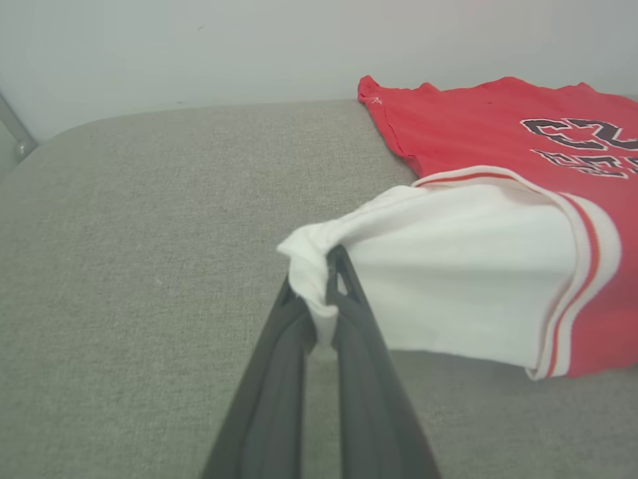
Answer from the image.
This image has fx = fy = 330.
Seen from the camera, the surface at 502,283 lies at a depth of one hundred thirteen millimetres.
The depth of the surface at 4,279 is two hundred twenty-eight millimetres.
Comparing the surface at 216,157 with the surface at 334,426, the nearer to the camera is the surface at 334,426.
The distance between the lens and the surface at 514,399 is one hundred sixty millimetres.
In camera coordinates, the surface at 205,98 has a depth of five hundred forty-six millimetres.
